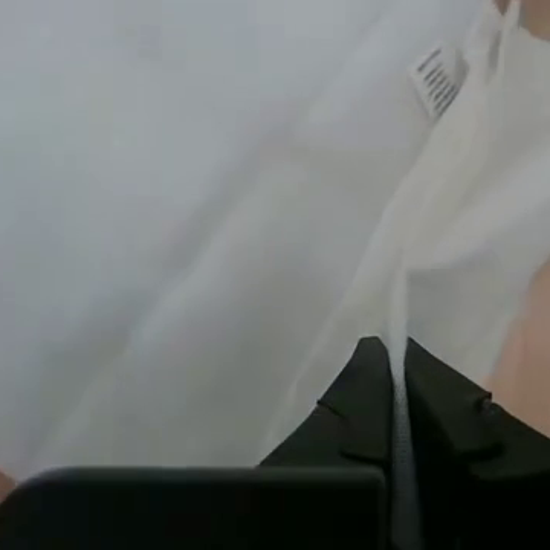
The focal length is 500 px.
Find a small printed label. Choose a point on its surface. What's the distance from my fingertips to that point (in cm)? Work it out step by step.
Where the fingertips would meet: pixel (383, 367), depth ≈ 11.0 cm
Small printed label: pixel (440, 67), depth ≈ 18.4 cm
Ahead = object depth − fingertip depth = 18.4 − 11.0 = 7.4 cm
Right of the fingertips ≈ 2.8 cm
Down from the fingertips ≈ -9.8 cm
Total distance = √(ahead² + right² + down²) = √(7.4² + 2.8² + (-9.8)²) = 12.6 cm
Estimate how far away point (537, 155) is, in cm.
18.0
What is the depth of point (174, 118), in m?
0.130
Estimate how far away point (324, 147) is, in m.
0.151
